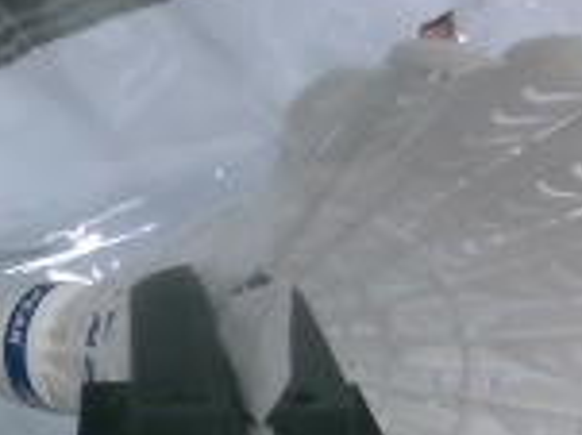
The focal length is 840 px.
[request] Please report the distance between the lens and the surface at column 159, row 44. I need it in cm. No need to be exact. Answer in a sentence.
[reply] The distance from the camera to the surface at column 159, row 44 is 33 centimetres.
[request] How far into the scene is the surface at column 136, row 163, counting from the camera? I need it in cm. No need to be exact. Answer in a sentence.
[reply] The surface at column 136, row 163 sits 30 centimetres from the camera.
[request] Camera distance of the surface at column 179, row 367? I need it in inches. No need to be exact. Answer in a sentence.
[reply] Along the camera's viewing axis, the surface at column 179, row 367 is 3 inches out.
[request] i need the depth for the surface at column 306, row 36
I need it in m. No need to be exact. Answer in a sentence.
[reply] The surface at column 306, row 36 sits 0.34 metres from the camera.
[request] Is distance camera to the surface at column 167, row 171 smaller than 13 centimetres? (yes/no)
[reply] no
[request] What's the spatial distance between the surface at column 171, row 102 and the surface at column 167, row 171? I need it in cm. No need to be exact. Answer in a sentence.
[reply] Measured in 3D, the distance from the surface at column 171, row 102 to the surface at column 167, row 171 is 3 centimetres.
